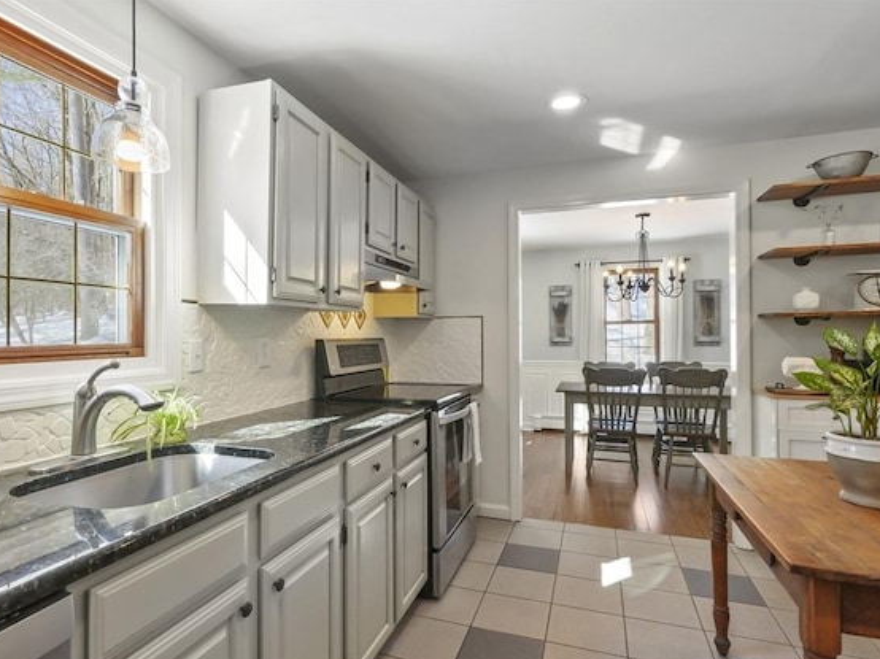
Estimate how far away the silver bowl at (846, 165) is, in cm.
262.7
